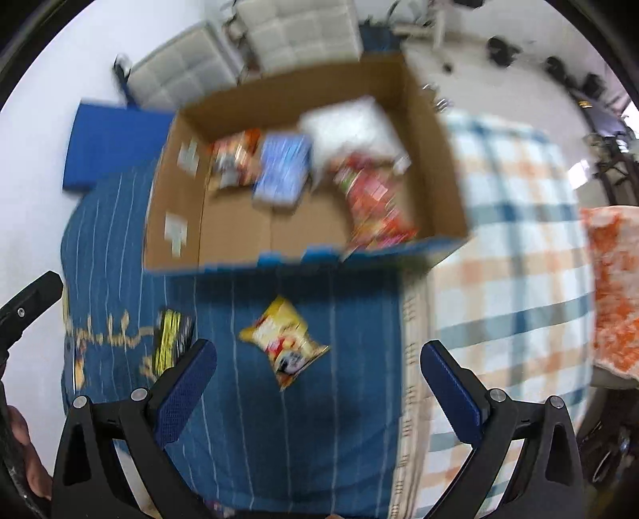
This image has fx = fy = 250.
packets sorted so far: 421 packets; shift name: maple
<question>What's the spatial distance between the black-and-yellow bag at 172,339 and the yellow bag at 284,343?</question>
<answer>I'd say 18.8 centimetres.</answer>
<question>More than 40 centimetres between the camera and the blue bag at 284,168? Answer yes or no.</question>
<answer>no</answer>
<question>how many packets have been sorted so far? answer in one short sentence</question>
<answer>421 packets have been sorted so far.</answer>
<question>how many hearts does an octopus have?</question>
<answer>three hearts</answer>
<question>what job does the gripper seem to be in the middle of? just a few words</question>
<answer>moving packets into or out of a box</answer>
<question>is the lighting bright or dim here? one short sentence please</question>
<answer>the scene is brightly lit.</answer>
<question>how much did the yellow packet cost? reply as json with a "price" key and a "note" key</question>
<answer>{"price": null, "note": "can't tell the price from the photo"}</answer>
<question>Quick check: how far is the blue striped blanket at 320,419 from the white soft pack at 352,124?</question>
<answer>I get 36.6 centimetres.</answer>
